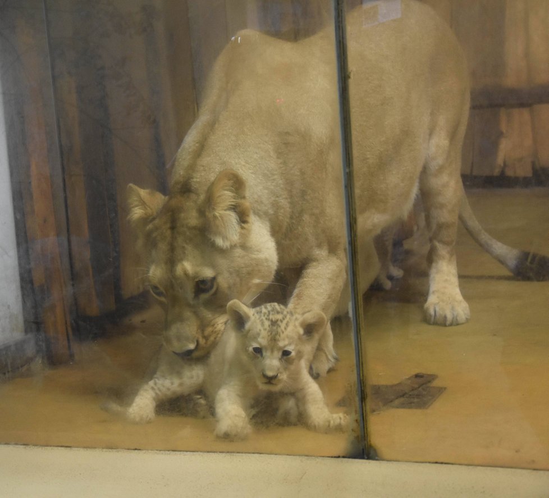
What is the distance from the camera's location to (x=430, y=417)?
2361 mm

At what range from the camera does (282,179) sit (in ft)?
7.88

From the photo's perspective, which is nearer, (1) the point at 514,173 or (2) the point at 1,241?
(1) the point at 514,173

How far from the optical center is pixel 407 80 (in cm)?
246

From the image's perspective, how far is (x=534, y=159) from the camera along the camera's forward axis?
7.07ft

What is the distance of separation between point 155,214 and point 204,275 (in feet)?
0.93

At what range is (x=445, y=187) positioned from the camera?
2344 mm

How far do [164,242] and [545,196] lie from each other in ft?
3.89

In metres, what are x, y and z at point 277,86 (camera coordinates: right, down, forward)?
(0.01, -0.53, 2.40)

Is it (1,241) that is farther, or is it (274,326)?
(1,241)

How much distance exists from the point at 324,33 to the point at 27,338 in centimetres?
157

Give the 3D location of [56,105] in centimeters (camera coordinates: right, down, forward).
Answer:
(-77, -50, 259)

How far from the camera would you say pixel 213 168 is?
2396 mm

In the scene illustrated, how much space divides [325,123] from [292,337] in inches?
27.3

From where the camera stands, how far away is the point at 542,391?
229 centimetres

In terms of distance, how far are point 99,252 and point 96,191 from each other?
219mm

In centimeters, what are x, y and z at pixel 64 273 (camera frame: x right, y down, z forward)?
(-77, 9, 269)

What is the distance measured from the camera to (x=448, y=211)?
2320 millimetres

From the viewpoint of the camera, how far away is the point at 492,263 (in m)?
2.28

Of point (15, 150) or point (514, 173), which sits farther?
point (15, 150)

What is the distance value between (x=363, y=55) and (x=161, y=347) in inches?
46.7
